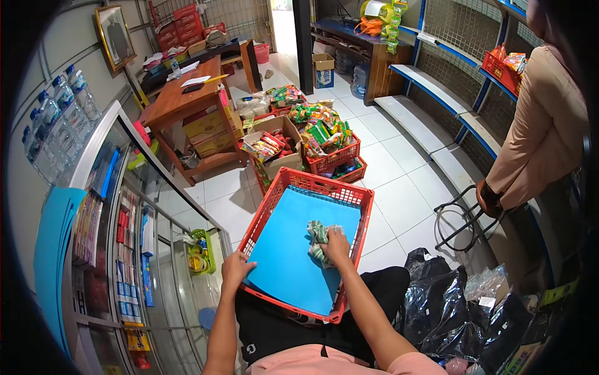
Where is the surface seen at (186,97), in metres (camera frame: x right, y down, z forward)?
(-0.736, -0.522, 0.989)

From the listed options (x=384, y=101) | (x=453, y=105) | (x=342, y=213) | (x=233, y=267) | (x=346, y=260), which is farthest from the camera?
(x=384, y=101)

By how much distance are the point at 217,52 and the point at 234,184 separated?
1662 millimetres

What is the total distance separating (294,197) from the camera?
0.727 meters

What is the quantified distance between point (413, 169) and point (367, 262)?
2.910 feet

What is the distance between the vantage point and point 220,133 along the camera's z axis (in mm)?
1306

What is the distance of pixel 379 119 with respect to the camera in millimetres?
1836

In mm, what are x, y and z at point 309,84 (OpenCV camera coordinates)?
(83, -1087, 2027)

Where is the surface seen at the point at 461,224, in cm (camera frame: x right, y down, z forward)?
(118.5, 33.4, 102.9)

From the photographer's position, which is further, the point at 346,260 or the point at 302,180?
the point at 302,180

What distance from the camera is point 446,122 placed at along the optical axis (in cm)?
147.0

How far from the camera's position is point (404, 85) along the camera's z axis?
1.728 m

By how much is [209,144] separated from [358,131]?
133.6 centimetres

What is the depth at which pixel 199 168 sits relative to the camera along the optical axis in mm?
1437

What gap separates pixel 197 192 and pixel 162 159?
1.946 ft

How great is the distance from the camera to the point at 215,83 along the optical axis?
104.1 cm

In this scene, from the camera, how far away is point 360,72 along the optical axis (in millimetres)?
1740

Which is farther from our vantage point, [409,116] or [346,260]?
[409,116]

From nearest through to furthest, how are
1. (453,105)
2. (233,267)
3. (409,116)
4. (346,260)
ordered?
(233,267) → (346,260) → (453,105) → (409,116)

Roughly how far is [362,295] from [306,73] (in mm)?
2098

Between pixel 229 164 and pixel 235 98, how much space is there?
1.015 m

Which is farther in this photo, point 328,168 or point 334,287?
point 328,168

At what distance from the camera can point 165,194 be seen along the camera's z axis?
1.551 metres
